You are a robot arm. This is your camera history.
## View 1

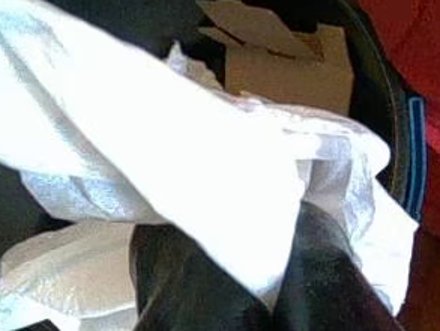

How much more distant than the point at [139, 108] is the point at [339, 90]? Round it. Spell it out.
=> Thirty-six centimetres.
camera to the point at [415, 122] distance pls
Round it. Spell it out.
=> Thirty-five centimetres.
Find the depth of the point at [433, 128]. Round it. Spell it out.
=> Thirty-eight centimetres.
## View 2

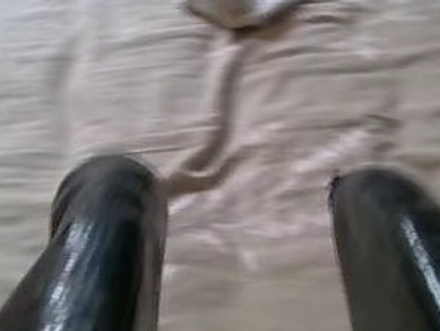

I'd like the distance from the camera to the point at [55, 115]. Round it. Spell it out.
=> Forty-seven centimetres.
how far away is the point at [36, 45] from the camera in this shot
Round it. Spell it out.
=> Fifty-three centimetres.
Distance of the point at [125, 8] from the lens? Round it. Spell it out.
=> Fifty-four centimetres.
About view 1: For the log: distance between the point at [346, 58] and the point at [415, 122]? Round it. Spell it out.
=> Eight centimetres.
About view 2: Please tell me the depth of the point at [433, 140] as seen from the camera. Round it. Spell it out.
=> Thirty-eight centimetres.
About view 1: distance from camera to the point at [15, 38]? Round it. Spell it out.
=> Seven centimetres.
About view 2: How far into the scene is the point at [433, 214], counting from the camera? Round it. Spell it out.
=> Seven centimetres.
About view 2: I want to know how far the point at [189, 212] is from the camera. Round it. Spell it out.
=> Thirty-eight centimetres.
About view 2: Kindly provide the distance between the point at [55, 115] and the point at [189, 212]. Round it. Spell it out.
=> Fifteen centimetres.
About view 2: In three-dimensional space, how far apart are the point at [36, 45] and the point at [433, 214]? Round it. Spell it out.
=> Fifty centimetres.
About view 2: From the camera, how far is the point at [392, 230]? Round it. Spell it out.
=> Seven centimetres.
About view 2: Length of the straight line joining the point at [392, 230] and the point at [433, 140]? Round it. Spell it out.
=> Thirty-three centimetres.
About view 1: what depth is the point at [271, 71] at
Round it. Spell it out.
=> Forty-six centimetres.
